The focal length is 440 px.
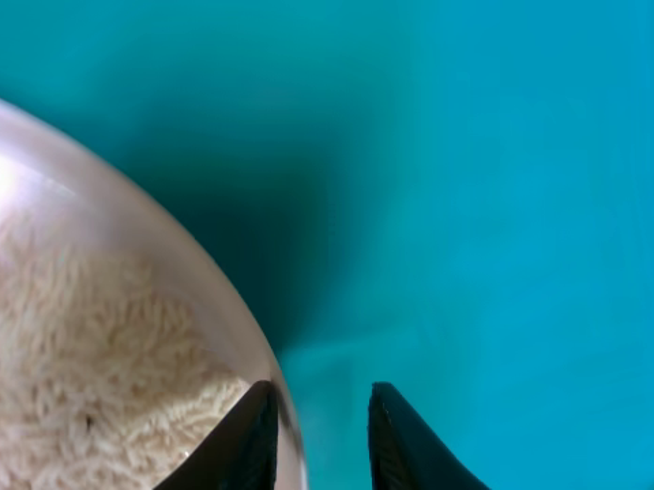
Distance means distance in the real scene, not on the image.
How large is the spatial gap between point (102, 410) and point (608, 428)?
0.492 feet

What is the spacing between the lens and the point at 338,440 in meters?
0.122

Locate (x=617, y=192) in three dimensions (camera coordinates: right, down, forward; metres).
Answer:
(0.085, -0.015, 0.130)

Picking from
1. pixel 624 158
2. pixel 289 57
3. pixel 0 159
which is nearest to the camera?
pixel 0 159

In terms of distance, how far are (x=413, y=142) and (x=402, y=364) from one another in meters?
0.061

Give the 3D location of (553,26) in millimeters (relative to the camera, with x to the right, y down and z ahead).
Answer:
(61, -59, 118)

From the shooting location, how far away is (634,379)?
14.2 centimetres

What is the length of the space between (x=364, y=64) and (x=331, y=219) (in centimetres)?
4.0

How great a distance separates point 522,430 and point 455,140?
3.60 inches

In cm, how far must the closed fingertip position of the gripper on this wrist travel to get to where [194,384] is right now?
2.8

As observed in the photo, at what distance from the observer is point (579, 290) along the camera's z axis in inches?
5.21

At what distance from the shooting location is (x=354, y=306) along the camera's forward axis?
0.118 metres

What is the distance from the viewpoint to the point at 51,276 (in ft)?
0.293

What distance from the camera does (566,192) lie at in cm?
12.6

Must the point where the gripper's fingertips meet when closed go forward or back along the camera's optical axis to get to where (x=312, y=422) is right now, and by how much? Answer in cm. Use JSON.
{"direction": "forward", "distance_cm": 2.3}

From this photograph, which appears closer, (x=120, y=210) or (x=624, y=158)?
(x=120, y=210)

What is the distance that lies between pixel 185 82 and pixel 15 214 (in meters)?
0.046

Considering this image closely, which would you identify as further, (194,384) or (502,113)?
(502,113)

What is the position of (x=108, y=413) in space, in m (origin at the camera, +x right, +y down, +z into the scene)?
(-0.047, 0.036, 0.095)

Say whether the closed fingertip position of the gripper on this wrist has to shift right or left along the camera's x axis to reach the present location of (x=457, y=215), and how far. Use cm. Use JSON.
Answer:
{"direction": "right", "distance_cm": 3.7}

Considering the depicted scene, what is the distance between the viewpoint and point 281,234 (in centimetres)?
11.1

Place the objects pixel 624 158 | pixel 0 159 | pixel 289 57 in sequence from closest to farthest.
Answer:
pixel 0 159 → pixel 289 57 → pixel 624 158

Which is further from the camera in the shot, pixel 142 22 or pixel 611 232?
pixel 611 232

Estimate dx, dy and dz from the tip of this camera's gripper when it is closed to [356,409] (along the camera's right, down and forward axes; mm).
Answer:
(9, 11, 27)

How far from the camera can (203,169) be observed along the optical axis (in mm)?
104

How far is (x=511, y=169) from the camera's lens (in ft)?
0.399

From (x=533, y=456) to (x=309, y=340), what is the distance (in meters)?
0.085
